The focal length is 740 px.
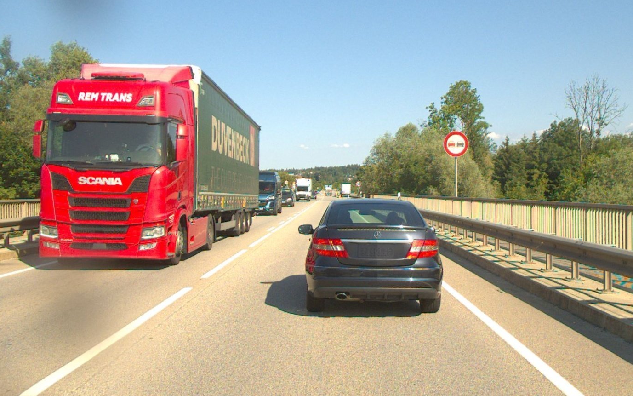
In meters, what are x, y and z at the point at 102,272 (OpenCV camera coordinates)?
(-3.92, 1.30, 13.81)

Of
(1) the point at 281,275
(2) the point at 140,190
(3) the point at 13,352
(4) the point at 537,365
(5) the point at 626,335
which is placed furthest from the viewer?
(2) the point at 140,190

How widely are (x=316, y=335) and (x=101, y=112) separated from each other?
8142 millimetres

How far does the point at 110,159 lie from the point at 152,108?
1.21 metres

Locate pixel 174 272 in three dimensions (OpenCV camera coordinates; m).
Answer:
(-2.59, 1.31, 13.74)

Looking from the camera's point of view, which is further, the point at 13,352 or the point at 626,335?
the point at 626,335

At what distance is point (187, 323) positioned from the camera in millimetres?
8577

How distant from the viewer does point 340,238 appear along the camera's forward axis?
322 inches

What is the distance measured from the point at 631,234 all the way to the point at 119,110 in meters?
9.43

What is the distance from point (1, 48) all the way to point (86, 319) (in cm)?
6758

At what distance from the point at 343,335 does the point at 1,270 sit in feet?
28.9

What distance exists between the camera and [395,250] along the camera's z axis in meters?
8.14

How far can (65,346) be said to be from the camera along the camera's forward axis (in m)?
7.38

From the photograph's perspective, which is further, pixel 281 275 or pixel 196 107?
pixel 196 107

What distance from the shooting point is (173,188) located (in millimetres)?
14558

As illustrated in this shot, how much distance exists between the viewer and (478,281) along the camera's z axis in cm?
1244

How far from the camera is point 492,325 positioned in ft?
27.2

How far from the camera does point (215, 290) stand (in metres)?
11.3

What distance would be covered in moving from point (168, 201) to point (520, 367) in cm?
923

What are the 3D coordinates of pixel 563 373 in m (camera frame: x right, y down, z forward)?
(2.04, 1.39, 6.08)

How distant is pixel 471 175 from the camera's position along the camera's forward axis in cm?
7755

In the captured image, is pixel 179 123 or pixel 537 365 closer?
pixel 537 365

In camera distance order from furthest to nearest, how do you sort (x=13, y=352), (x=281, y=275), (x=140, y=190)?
(x=140, y=190) → (x=281, y=275) → (x=13, y=352)
